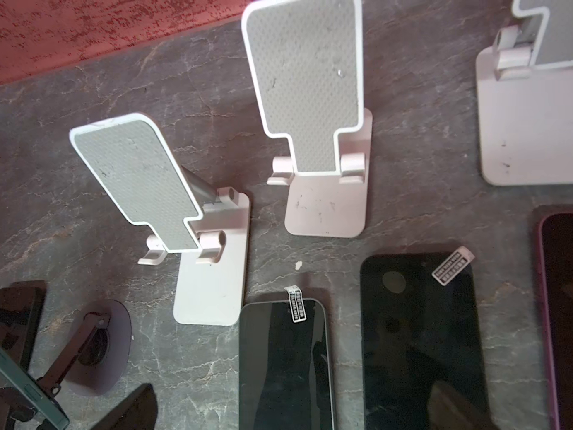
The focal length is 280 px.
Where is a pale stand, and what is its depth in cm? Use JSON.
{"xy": [195, 216], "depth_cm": 18.9}
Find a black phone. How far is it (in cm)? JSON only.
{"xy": [421, 337], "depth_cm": 18.3}
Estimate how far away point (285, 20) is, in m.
0.147
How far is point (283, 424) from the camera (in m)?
0.196
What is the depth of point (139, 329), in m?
0.263
